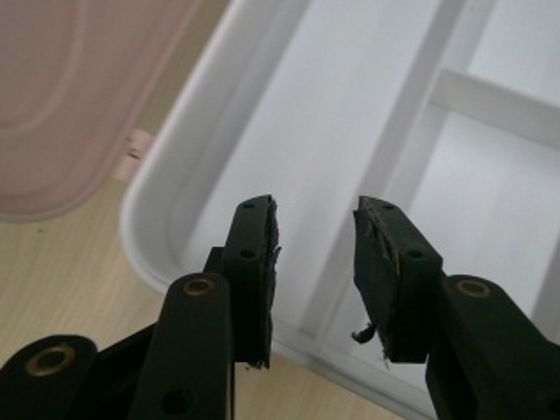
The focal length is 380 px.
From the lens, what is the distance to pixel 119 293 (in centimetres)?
25.8

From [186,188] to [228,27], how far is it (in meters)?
0.068

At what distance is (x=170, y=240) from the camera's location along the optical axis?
0.160m

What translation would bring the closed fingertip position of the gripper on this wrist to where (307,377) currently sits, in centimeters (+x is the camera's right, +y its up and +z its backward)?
(0.6, -9.6, -12.1)

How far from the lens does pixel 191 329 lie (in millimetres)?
60

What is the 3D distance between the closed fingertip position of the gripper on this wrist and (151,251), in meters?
0.065

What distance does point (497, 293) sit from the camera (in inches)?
2.60

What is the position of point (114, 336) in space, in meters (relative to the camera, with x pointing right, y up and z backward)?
(-0.110, -0.084, -0.252)

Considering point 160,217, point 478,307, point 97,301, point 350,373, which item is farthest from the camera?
point 97,301

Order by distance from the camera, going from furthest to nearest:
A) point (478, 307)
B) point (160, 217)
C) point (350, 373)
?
1. point (160, 217)
2. point (350, 373)
3. point (478, 307)

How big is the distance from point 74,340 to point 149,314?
0.205 metres

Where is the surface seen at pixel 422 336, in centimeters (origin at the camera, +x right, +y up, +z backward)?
(2.7, -2.4, -7.2)

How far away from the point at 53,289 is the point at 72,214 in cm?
5.4

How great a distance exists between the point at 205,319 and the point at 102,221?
0.775ft

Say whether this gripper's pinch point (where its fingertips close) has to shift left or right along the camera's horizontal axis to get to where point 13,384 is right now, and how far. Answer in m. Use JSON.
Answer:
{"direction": "left", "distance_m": 0.048}

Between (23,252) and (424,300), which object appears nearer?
(424,300)

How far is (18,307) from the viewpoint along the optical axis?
0.263 meters

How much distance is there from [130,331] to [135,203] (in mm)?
151

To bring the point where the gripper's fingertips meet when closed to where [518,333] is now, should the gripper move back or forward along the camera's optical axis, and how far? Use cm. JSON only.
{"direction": "back", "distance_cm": 5.7}

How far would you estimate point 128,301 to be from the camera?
0.839 feet

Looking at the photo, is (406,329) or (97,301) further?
(97,301)

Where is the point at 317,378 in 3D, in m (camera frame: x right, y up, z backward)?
(0.023, -0.105, -0.234)

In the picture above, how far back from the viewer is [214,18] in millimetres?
291

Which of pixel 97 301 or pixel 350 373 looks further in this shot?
pixel 97 301

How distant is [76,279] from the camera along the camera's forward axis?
10.35 inches

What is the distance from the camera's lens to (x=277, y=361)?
0.785 feet

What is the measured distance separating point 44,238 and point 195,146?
17.8cm
